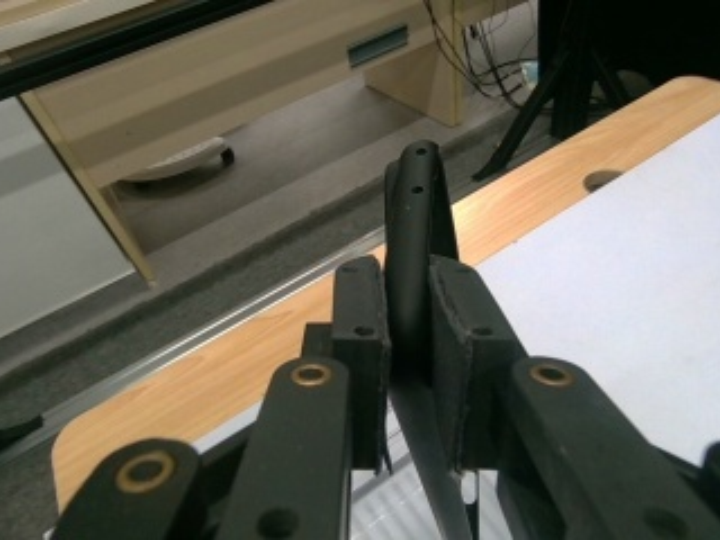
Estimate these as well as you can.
- Quick one: the case @ (x=415, y=208) nearer the lens than point (x=347, y=102)?
= Yes.
- Point (x=457, y=93) or point (x=32, y=345), farther from camera?
= point (x=457, y=93)
- Which one is less deep in the scene, point (x=12, y=426) or point (x=493, y=120)?
= point (x=12, y=426)
- Between point (x=671, y=255) and point (x=142, y=192), what's closest to the camera?
= point (x=671, y=255)
